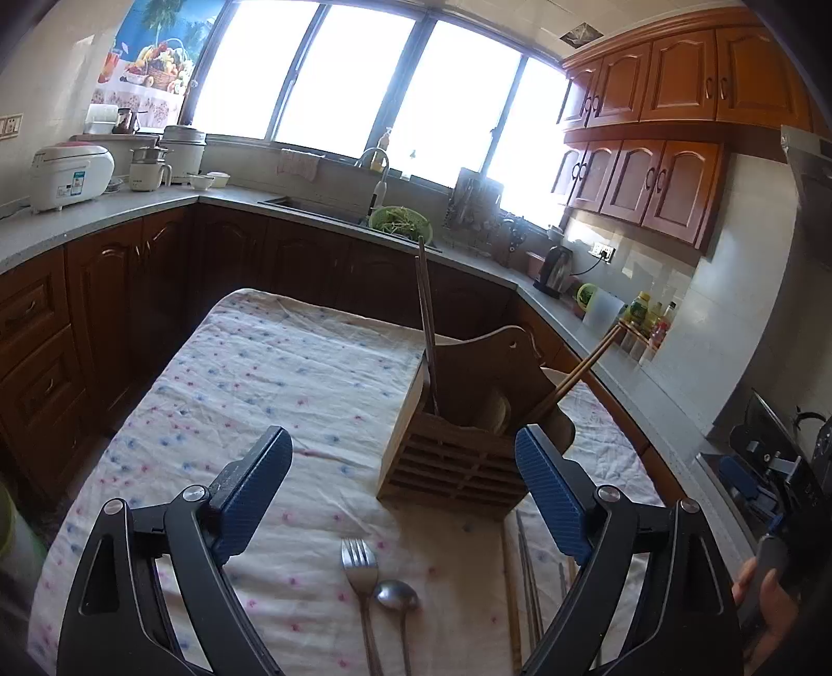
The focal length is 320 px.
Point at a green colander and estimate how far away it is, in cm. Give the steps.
Pixel: (400, 221)
Endpoints: (371, 213), (432, 230)
Size in pixels = √((432 − 371)² + (230 − 213)²) = 63 px
Real size ≈ 29.7 cm
Distance = focal length × real size ÷ size in pixels = 320 × 29.7 ÷ 63 = 150.9 cm
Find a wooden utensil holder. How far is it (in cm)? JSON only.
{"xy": [458, 442], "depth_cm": 24.4}
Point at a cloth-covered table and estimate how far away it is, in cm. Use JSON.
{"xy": [249, 375], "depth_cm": 37.3}
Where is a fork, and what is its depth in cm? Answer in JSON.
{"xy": [361, 577], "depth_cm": 19.6}
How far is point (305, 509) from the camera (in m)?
0.245
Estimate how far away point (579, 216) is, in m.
1.726
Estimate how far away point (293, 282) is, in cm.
125.6
